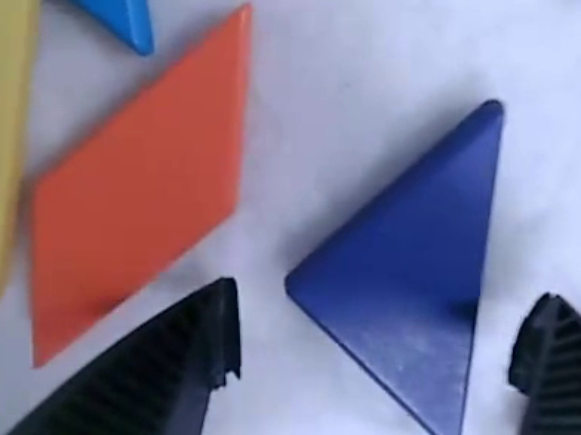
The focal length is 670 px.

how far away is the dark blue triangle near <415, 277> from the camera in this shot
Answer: 0.122 m.
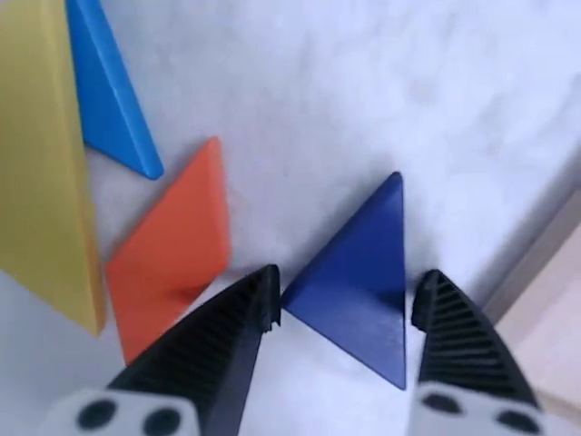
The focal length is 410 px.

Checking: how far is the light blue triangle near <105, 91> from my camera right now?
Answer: 0.093 m.
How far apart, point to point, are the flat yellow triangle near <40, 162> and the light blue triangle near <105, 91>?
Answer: 0.022 m.
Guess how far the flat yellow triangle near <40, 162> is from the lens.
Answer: 0.093 m.
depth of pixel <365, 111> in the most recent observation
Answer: 0.100 m.
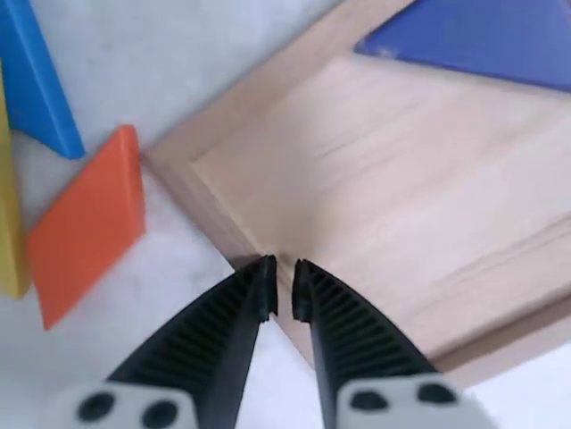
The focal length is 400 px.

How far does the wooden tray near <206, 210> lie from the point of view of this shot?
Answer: 0.117 m.
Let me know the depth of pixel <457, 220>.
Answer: 0.118 m.
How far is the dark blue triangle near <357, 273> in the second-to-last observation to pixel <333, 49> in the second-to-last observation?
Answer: 0.056 m.
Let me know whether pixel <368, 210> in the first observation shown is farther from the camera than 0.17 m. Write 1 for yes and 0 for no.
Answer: 0
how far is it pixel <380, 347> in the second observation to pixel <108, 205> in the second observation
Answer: 0.085 m.
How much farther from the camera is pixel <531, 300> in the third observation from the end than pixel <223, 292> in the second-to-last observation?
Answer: 0.026 m.
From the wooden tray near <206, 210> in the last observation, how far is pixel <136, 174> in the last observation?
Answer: 0.021 m.
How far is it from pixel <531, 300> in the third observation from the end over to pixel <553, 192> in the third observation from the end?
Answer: 0.021 m.
